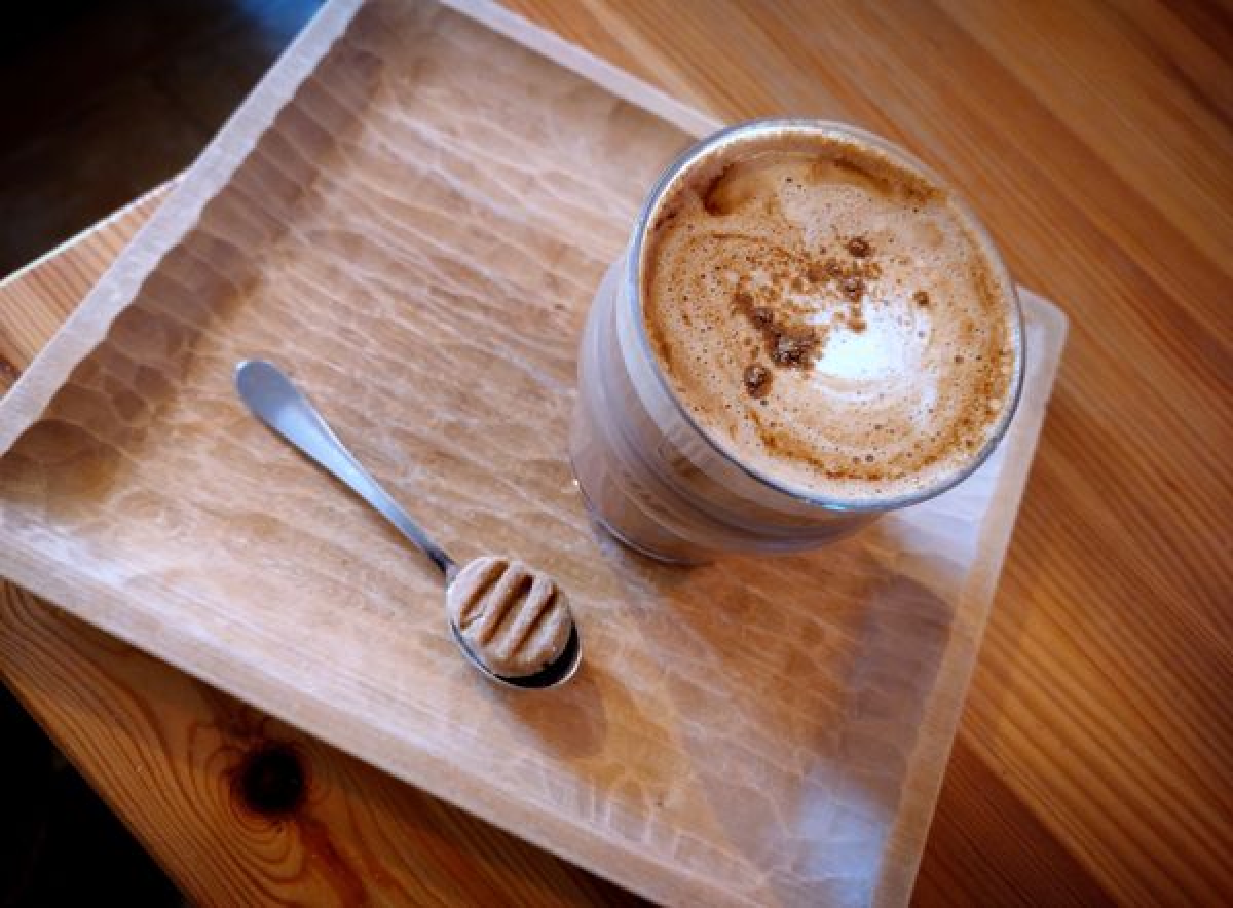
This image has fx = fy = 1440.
Input: What size is the metal spoon at pixel <356, 479> along its longest edge in inches? No need to be exact. Digits only.
Output: 4
Input: need width of the glass of coffee at pixel <792, 346>
I need it in inches. No need to be exact. Digits only.
Output: 4
Input: is the clear glass tumbler at pixel <668, 444> thinner than 2.7 inches across
True or false?
Output: False
